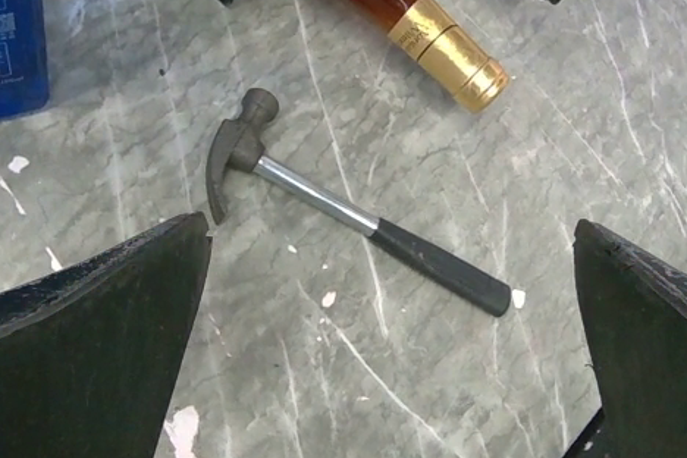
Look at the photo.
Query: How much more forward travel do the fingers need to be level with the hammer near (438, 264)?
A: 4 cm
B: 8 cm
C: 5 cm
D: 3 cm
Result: B
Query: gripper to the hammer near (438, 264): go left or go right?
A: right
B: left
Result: A
